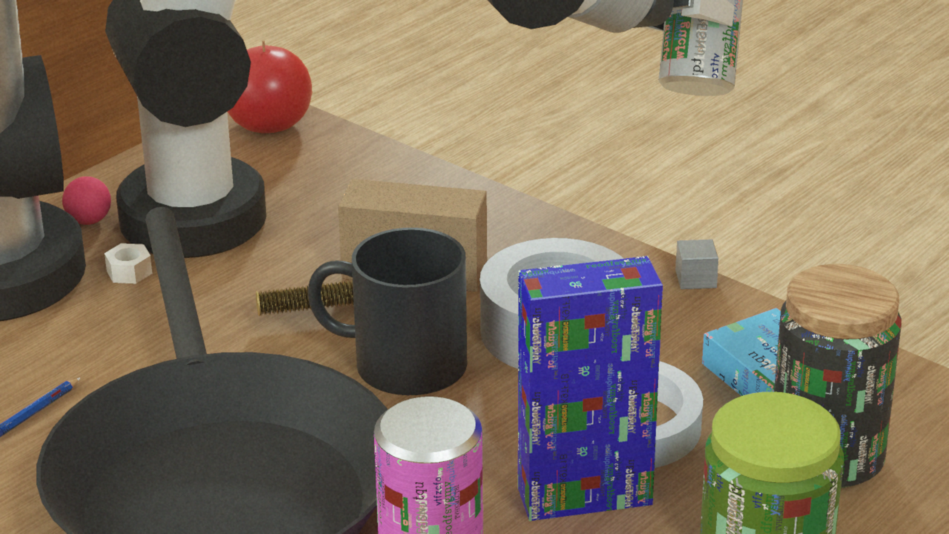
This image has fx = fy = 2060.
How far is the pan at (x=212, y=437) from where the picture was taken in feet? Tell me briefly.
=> Estimated at 4.7 feet.
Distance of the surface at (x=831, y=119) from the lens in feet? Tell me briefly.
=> Somewhere near 11.2 feet.
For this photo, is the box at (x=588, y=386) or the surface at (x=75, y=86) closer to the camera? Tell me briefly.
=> Going with the box at (x=588, y=386).
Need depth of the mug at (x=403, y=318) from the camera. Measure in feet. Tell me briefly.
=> 4.8 feet.
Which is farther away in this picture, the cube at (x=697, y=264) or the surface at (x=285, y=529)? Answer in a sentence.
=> The more distant is the cube at (x=697, y=264).
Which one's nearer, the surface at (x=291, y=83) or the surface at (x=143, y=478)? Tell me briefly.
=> Going with the surface at (x=143, y=478).
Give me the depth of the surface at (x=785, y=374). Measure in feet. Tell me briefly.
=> Roughly 4.5 feet from the viewpoint.
